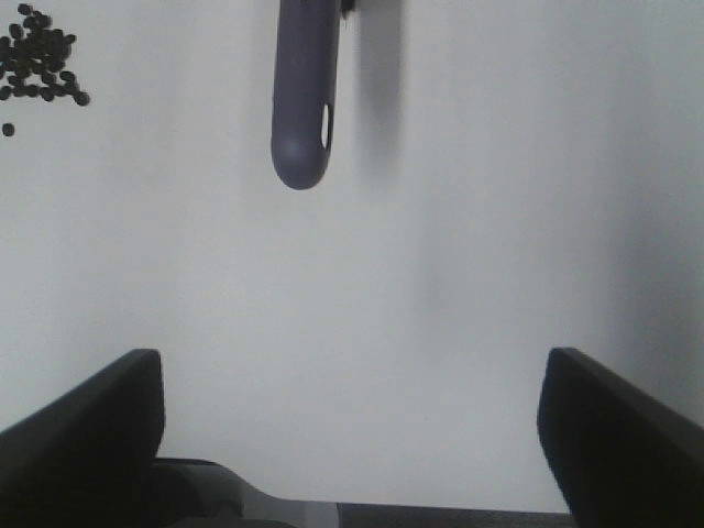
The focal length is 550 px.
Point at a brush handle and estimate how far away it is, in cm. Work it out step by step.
Location: (309, 22)
Edges: (274, 91), (334, 95)
Apparent span = sqrt((334 - 274)^2 + (95 - 91)^2) = 60 px
Real span: about 2.8 cm
Distance from the camera = focal length * real span / apparent span = 550 * 2.8 / 60 = 25.7 cm
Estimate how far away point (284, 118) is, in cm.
25.0
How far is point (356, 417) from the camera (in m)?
0.373
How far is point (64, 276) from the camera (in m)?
0.385
